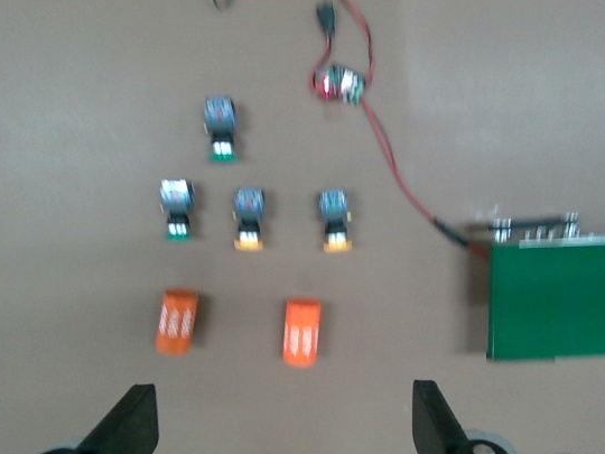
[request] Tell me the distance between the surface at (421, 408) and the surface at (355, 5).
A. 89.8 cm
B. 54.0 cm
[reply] B
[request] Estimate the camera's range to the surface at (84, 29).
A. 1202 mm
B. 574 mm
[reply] B
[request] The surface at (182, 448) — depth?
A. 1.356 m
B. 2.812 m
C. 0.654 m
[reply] C
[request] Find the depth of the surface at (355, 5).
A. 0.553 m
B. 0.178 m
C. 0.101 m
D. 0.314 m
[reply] A
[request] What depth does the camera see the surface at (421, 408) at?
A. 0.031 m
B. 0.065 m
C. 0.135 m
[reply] C
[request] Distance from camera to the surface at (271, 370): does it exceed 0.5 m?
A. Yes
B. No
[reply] A
